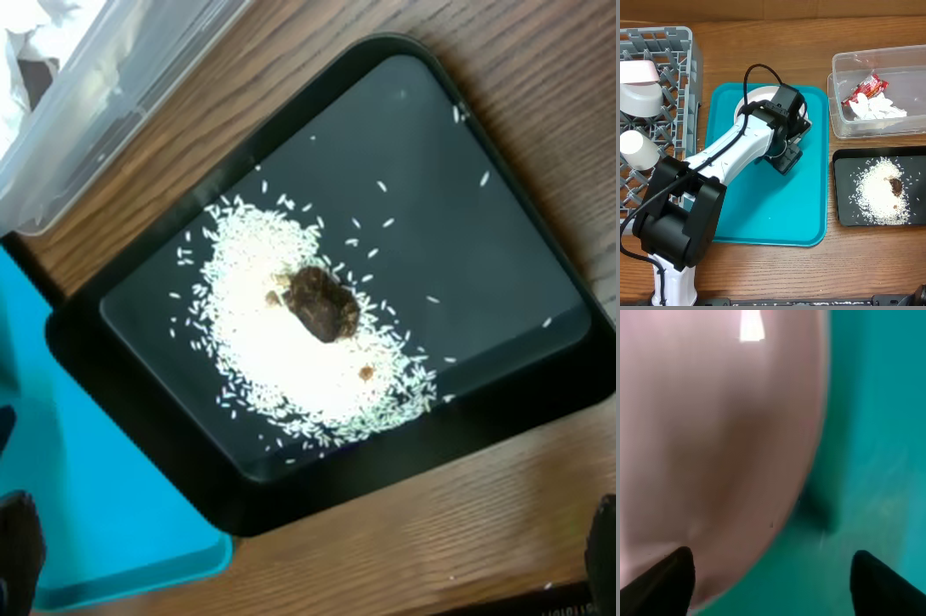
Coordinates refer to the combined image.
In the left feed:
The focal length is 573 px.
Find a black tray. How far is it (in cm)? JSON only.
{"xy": [528, 263], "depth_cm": 27.4}
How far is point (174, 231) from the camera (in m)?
0.32
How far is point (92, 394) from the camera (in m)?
0.35
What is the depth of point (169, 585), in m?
0.46
